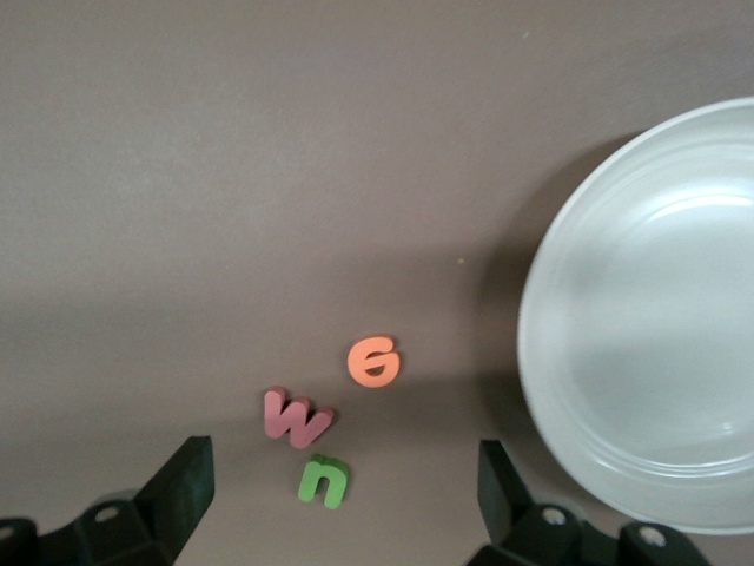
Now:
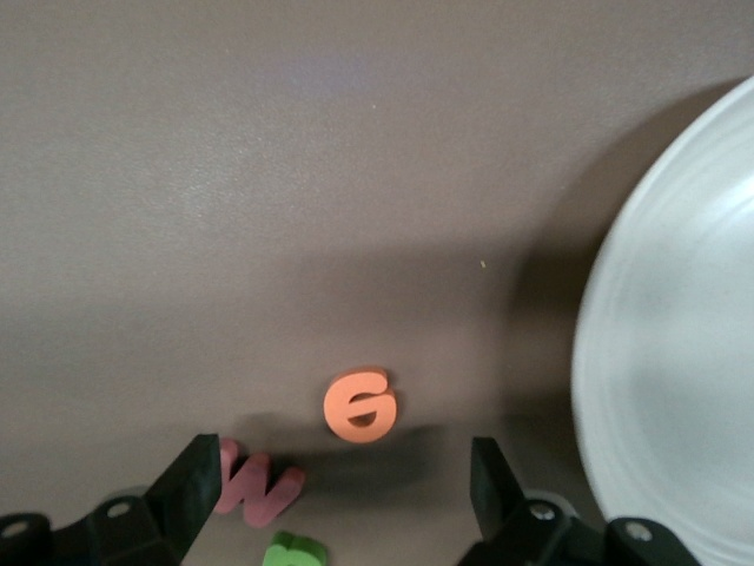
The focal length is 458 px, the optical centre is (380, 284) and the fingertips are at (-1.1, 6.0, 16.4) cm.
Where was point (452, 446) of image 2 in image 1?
[440, 390]
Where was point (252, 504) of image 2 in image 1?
[296, 431]
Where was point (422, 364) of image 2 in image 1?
[418, 332]
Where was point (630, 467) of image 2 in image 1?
[567, 407]
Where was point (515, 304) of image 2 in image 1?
[485, 289]
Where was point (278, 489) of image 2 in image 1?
[314, 421]
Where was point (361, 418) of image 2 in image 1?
[374, 369]
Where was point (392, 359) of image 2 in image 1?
[397, 328]
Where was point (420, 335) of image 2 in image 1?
[416, 311]
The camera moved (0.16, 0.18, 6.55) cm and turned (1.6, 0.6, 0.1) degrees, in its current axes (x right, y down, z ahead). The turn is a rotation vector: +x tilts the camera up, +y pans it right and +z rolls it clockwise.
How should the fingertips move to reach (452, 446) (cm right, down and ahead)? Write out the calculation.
In image 1: (440, 390)
Lens distortion: small
Corrected for the turn = (440, 390) rotated by (-1.6, -0.6, -0.1) degrees = (436, 403)
Parallax in y = 403 - 446 = -43 px
Pixels from centre = 403 - 284 = 119 px
Depth = (focal length * move down - pixels from centre * move ahead) / parallax = (458 * 0.18 - 119 * 6.55) / (-43) = (82.44 - 779.45) / (-43) = -697.01 / (-43) = 16.2 cm
Right of the camera = (x - centre x) * depth / focal length = (452 - 380) * 16.2 / 458 = 2.5 cm
Down from the camera = (y - centre y) * depth / focal length = (446 - 284) * 16.2 / 458 = 5.7 cm
From the fingertips = (right, down, depth) - fingertips = (2.5, 5.7, 16.2) - (-1.1, 6.0, 16.4) = (3.6, -0.3, -0.2) cm
Between the fingers? maybe
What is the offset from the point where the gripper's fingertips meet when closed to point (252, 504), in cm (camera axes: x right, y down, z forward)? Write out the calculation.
In image 1: (296, 431)
Lens distortion: small
Corrected for the turn = (296, 431) rotated by (-1.6, -0.6, -0.1) degrees = (290, 446)
Parallax in y = 446 - 504 = -58 px
Pixels from centre = 446 - 284 = 162 px
Depth = (focal length * move down - pixels from centre * move ahead) / parallax = (458 * 0.18 - 162 * 6.55) / (-58) = (82.44 - 1061.1) / (-58) = -978.66 / (-58) = 16.9 cm
Right of the camera = (x - centre x) * depth / focal length = (252 - 380) * 16.9 / 458 = -4.7 cm
Down from the camera = (y - centre y) * depth / focal length = (504 - 284) * 16.9 / 458 = 8.1 cm
From the fingertips = (right, down, depth) - fingertips = (-4.7, 8.1, 16.9) - (-1.1, 6.0, 16.4) = (-3.6, 2.1, 0.5) cm
Between the fingers? no
